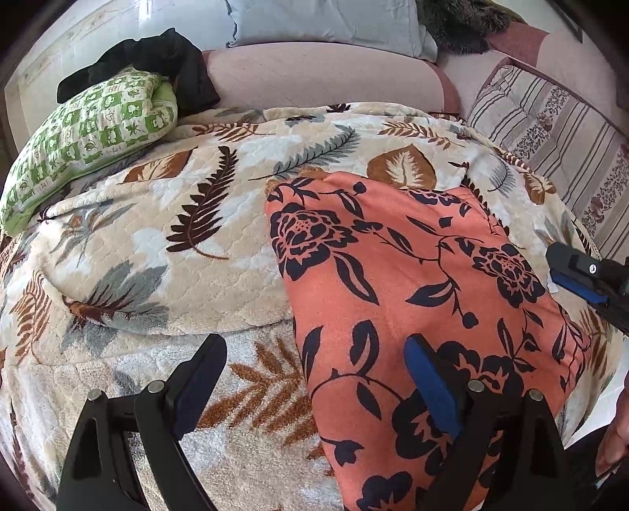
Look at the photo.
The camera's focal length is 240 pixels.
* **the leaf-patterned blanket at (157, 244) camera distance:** 21.6 cm
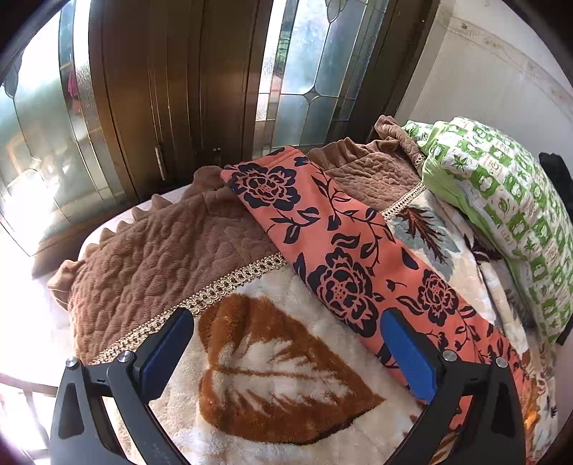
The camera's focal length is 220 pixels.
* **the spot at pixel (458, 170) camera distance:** 23.6 cm
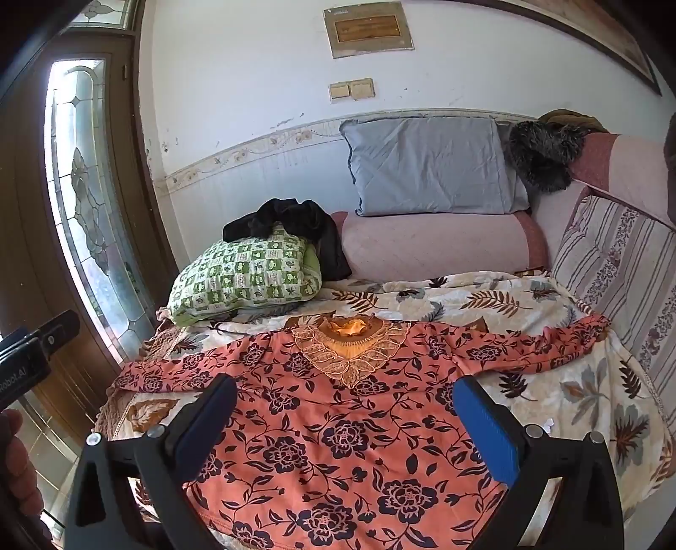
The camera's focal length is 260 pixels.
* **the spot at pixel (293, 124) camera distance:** 86.7 cm
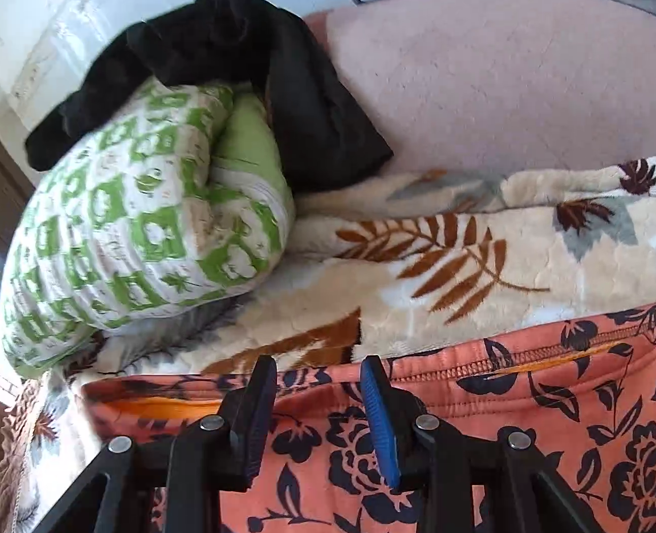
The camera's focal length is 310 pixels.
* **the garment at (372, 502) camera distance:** 12.8 cm
